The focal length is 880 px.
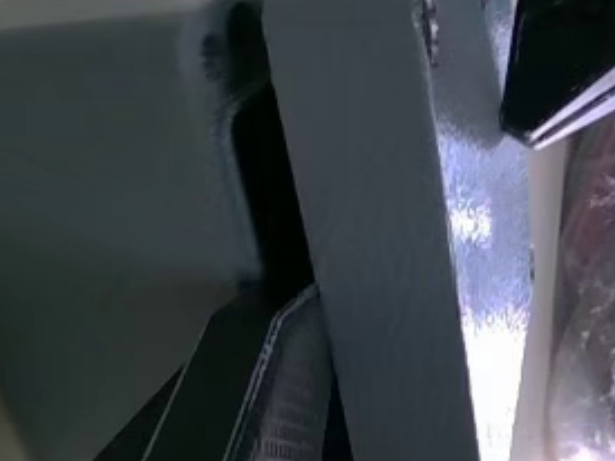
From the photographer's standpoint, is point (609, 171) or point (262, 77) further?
point (609, 171)

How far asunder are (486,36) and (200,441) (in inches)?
2.71

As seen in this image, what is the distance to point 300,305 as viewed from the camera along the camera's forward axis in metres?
0.09

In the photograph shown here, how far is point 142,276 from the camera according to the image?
9.8 centimetres

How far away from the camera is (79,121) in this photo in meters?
0.09

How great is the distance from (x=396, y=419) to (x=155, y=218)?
0.03m

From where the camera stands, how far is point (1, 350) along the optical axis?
0.355 feet

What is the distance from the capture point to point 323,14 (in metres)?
0.08

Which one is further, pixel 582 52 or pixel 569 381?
pixel 569 381

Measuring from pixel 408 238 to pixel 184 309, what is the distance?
0.03 meters

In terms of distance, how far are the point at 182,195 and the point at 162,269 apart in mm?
10

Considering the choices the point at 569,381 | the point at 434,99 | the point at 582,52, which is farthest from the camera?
the point at 569,381

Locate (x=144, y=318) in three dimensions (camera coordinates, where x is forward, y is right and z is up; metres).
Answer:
(0.101, -0.018, -0.010)

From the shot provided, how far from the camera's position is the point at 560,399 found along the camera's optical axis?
1.575 ft

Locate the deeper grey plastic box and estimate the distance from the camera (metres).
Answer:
(74,186), 0.095 metres

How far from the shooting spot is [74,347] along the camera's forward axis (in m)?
0.10

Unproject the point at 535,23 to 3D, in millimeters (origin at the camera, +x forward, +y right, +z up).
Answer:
(117, 31, 28)

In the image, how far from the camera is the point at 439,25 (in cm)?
8.6
